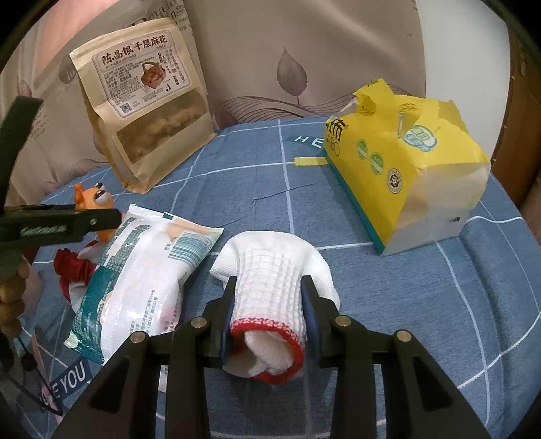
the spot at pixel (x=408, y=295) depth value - 4.5 in
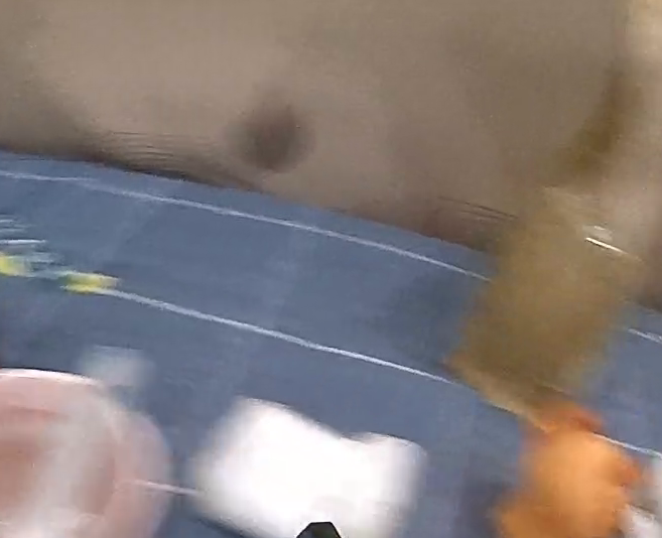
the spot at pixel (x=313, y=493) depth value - 9.4 in
